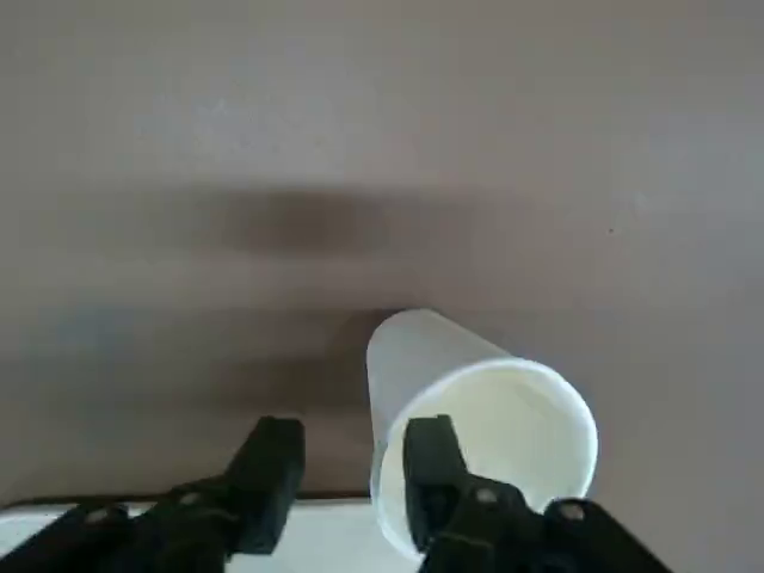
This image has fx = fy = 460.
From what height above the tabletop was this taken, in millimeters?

232mm

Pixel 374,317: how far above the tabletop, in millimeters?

0mm

